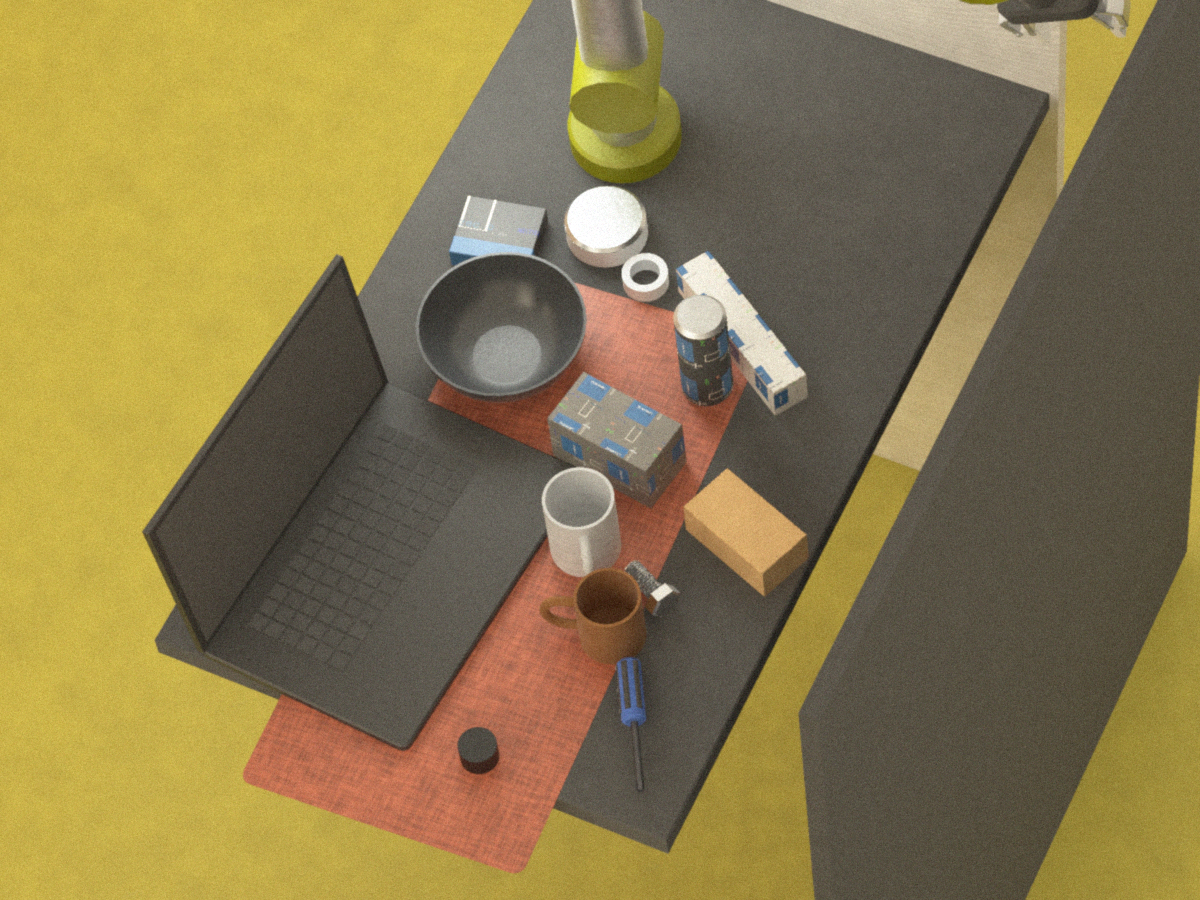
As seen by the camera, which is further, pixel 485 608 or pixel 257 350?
pixel 257 350

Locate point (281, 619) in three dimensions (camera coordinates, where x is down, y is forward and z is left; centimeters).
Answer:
(16.8, 424.2, 31.6)

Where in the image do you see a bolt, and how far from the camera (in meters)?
(653, 590), 4.213 meters

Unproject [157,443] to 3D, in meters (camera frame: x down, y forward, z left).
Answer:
(-0.008, 5.420, 0.561)

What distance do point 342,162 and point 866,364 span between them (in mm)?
1436

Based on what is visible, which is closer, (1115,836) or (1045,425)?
(1045,425)

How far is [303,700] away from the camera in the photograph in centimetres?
419.5

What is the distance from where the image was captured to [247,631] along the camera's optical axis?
4.239 m

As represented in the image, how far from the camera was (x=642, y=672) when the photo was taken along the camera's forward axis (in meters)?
4.178

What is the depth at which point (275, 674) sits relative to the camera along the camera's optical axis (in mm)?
4211

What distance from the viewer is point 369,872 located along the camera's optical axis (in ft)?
16.665

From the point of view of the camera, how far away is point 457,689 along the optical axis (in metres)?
4.200

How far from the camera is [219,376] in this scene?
5466mm

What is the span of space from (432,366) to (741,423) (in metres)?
0.318

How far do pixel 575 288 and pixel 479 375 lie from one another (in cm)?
13.4

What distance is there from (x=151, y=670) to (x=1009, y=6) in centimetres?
156.3

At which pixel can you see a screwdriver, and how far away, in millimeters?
(632,707), 4146 millimeters

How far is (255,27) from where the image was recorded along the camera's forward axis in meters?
5.755

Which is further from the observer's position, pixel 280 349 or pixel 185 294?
pixel 185 294
